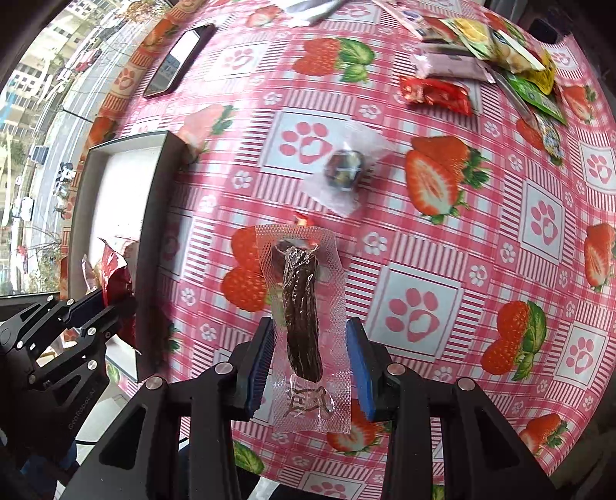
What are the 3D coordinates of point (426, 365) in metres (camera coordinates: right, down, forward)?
(0.105, 0.094, 0.184)

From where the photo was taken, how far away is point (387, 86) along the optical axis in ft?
0.609

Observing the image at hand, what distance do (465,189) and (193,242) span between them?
27.0 centimetres

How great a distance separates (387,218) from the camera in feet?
0.624

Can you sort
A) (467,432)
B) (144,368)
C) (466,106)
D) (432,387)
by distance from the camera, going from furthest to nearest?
1. (144,368)
2. (466,106)
3. (432,387)
4. (467,432)

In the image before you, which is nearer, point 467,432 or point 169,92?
point 467,432

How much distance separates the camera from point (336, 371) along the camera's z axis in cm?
13.3

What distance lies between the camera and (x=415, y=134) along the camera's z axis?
18.3 centimetres

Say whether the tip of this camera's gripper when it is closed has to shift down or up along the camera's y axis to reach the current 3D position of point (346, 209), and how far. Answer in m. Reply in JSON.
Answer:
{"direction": "up", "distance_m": 0.082}

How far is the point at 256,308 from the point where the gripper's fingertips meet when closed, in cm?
9.7

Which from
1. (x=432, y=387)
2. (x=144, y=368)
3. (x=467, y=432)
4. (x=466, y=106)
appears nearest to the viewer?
(x=467, y=432)

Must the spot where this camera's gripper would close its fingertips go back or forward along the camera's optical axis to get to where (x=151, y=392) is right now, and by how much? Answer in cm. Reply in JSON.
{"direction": "back", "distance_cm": 7.8}

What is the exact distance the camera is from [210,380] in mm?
62

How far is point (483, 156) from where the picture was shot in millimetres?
169

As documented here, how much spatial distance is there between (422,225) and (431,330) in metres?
0.091

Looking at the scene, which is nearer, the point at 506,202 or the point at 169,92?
the point at 506,202

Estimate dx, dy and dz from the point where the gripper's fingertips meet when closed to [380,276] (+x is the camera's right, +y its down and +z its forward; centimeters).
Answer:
(5.7, -2.5, 6.3)

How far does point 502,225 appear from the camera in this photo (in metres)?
0.168

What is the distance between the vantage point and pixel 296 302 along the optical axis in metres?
0.125

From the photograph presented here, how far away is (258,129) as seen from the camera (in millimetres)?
211

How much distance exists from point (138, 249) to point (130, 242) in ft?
0.249

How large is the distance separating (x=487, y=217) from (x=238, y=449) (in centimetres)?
37.6

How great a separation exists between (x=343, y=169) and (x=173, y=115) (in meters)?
0.247

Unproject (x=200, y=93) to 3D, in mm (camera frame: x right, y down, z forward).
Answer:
(-144, -222, 228)

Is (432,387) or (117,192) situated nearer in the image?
(432,387)

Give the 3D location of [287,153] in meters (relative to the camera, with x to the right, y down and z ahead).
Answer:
(-0.021, -0.102, 0.205)

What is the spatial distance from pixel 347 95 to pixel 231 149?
0.131 m
